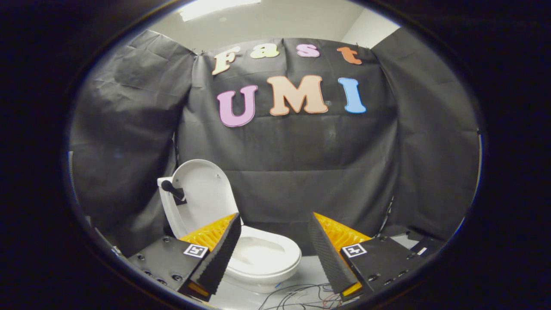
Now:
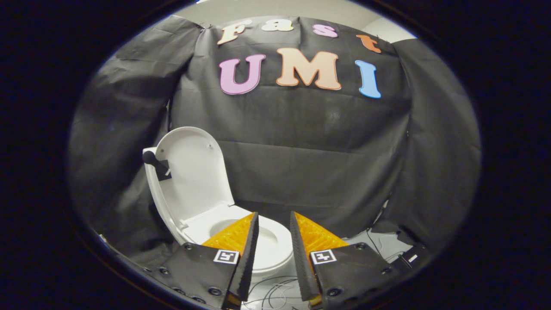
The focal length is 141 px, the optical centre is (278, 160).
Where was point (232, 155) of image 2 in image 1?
[238, 182]
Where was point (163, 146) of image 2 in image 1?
[177, 176]
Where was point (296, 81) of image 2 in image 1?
[287, 109]
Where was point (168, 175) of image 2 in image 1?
[184, 201]
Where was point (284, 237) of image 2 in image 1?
[291, 246]
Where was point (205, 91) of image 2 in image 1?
[207, 124]
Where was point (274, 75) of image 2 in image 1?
[268, 106]
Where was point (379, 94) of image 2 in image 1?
[364, 109]
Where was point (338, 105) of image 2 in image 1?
[327, 126]
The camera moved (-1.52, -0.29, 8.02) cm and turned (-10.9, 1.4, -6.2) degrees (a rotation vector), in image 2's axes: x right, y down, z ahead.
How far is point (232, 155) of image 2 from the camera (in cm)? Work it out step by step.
In image 1: (238, 182)
Lens distortion: small
Corrected for the turn = (238, 182) rotated by (10.9, -1.4, 6.2) degrees = (234, 150)
Parallax in y = 150 - 155 = -5 px, too small to triangulate
Depth ~ 78.2 cm
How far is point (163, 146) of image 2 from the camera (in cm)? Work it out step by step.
In image 1: (177, 176)
Lens distortion: too large to triangulate
Depth ~ 35.2 cm
